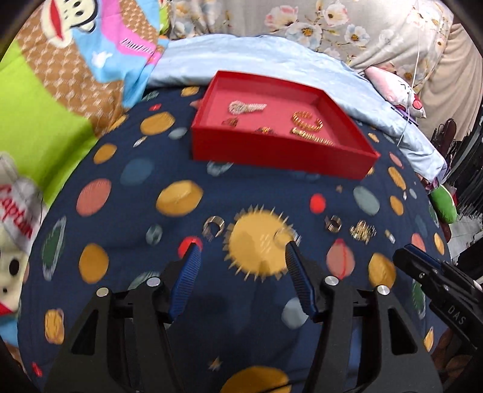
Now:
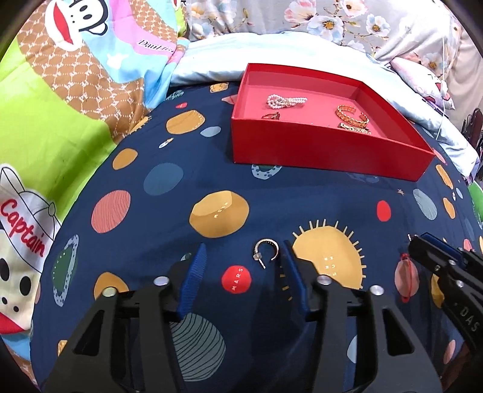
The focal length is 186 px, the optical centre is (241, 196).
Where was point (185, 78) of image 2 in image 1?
[160, 81]
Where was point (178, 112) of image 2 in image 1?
[152, 113]
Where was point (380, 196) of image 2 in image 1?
[317, 191]
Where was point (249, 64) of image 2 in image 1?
[218, 72]
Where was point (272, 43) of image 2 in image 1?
[248, 48]
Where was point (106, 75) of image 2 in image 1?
[90, 74]
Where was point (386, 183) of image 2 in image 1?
[327, 181]
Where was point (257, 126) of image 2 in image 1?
[213, 133]
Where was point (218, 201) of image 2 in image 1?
[180, 189]
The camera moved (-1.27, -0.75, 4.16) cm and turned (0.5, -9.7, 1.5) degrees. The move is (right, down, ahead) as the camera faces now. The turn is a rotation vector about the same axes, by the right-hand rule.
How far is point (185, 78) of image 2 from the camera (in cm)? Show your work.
Same point in image 1: (160, 81)
Lens distortion: too large to triangulate
Depth by eye ~ 31.2 cm
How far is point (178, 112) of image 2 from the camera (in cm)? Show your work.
Same point in image 1: (152, 113)
Lens distortion: too large to triangulate
Depth by eye ~ 25.6 cm
